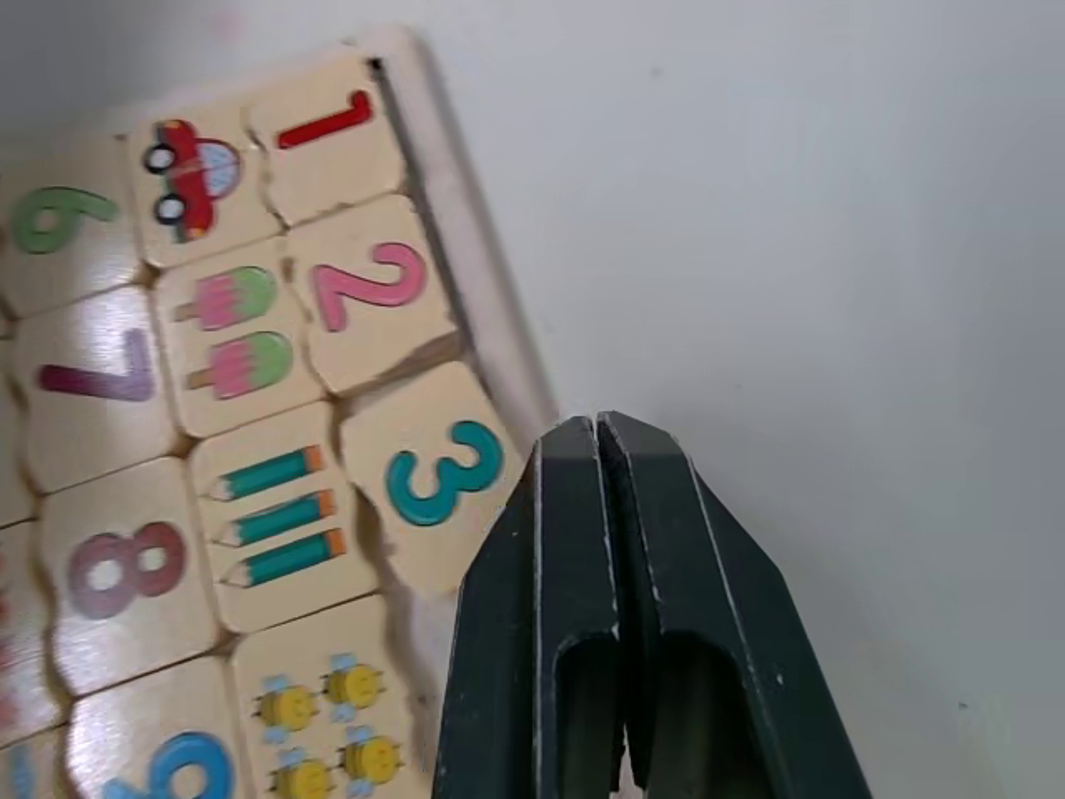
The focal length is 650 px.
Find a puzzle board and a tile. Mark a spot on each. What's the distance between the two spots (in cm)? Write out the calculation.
Puzzle board: pixel (275, 400), depth ≈ 12.5 cm
Tile: pixel (275, 500), depth ≈ 12.0 cm
Gap in the image plane ≈ 1.9 cm
Depth gap = 12.5 − 12.0 = 0.5 cm
Distance = √(gap in the image plane² + depth gap²) = √(1.9² + 0.5²) = 2.0 cm
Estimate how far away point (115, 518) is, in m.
0.119
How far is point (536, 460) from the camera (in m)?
0.083
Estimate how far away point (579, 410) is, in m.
0.128
